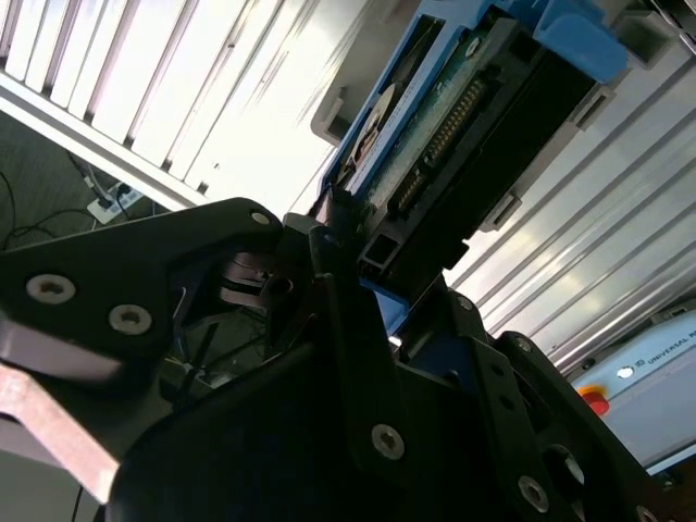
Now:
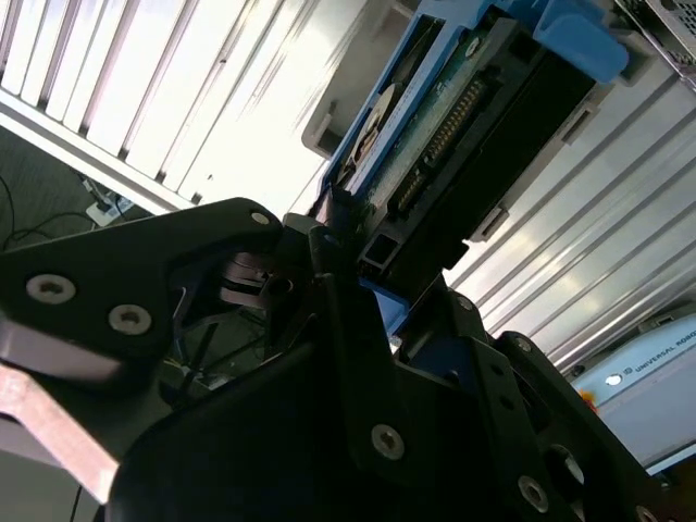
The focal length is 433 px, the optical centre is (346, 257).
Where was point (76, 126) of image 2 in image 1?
[81, 113]
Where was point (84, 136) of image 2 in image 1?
[89, 123]
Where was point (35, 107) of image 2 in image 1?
[39, 93]
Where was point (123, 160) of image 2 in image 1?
[129, 148]
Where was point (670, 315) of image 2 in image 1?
[683, 307]
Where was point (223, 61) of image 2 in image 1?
[231, 45]
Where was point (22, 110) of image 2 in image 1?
[26, 96]
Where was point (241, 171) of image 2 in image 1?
[249, 159]
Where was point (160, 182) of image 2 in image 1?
[166, 170]
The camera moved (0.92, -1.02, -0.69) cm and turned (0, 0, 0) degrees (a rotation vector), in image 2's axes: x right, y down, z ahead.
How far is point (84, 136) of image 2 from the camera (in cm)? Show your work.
In image 1: (89, 123)
Lens distortion: small
Without the rotation = (89, 123) rotated by (0, 0, 0) degrees = (89, 123)
Disparity in y = 123 - 136 = -13 px
Pixels from centre = 123 - 257 = -134 px
Depth = (focal length * move down - pixels from centre * move ahead) / disparity = (433 * (-1.02) - (-134) * (-0.69)) / (-13) = (-441.66 - 92.46) / (-13) = -534.12 / (-13) = 41.1 cm
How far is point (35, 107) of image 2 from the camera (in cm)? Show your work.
In image 1: (39, 93)
Lens distortion: small
Without the rotation = (39, 93) rotated by (0, 0, 0) degrees = (39, 93)
Disparity in y = 93 - 107 = -14 px
Pixels from centre = 93 - 257 = -164 px
Depth = (focal length * move down - pixels from centre * move ahead) / disparity = (433 * (-1.02) - (-164) * (-0.69)) / (-14) = (-441.66 - 113.16) / (-14) = -554.82 / (-14) = 39.6 cm
